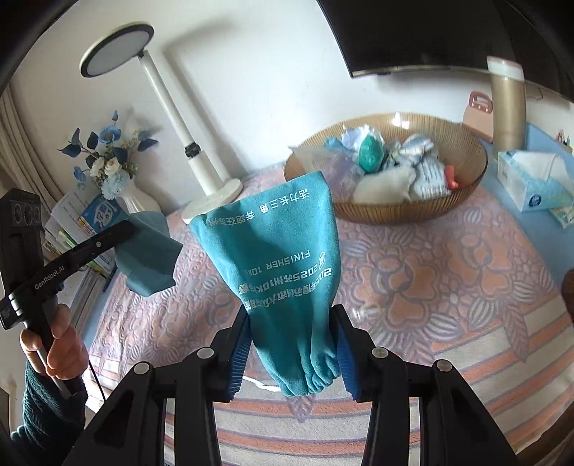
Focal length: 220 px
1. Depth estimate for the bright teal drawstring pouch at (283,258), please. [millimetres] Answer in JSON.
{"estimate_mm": 102}
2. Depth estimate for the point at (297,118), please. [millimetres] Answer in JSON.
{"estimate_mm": 428}
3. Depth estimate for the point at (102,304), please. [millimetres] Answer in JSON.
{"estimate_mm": 433}
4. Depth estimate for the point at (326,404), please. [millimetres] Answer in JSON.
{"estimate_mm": 142}
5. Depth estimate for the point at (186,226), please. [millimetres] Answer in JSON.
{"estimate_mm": 447}
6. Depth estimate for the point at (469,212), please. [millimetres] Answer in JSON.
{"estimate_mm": 195}
